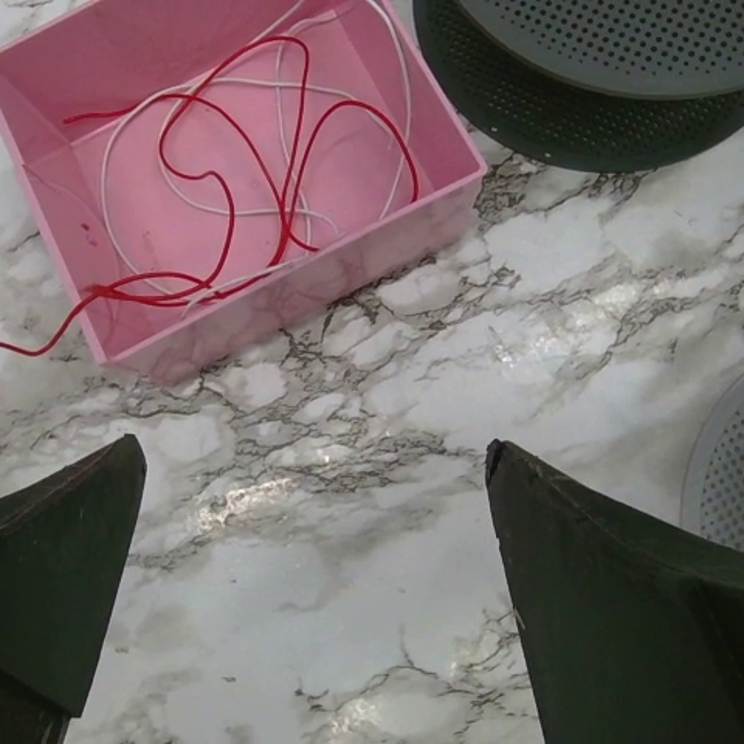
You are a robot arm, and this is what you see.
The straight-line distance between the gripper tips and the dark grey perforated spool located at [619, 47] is 21.4 centimeters.
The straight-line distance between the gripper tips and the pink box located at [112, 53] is 24.1 centimeters.
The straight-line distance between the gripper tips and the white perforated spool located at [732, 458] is 23.0 centimeters.
